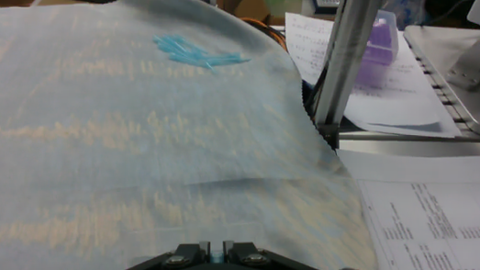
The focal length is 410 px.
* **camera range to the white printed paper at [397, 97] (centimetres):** 61.4
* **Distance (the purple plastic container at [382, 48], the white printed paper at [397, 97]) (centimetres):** 7.7
